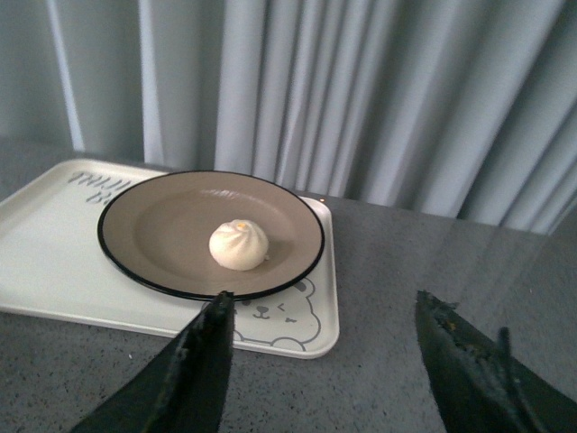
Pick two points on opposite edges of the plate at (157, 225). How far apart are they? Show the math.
Physical span ≈ 22.7 cm
Edges: (97, 235), (324, 235)
Span in pixels = 324 - 97 = 227 px
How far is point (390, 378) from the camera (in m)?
0.311
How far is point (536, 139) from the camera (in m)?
0.506
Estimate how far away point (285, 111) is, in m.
0.515
